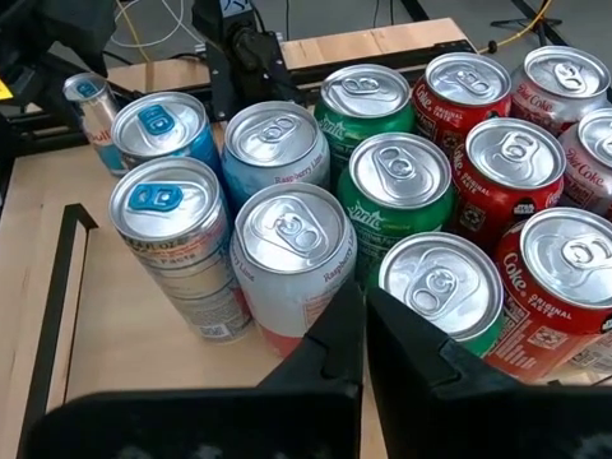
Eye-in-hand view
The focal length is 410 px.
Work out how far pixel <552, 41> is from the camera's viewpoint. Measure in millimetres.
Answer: About 2136 mm
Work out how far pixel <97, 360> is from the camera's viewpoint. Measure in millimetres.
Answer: About 296 mm
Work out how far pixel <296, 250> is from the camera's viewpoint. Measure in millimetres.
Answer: About 195 mm
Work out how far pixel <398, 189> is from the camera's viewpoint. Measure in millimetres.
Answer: About 209 mm
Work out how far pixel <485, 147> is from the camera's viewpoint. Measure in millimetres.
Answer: About 223 mm
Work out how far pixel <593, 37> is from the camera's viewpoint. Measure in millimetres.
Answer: About 2181 mm
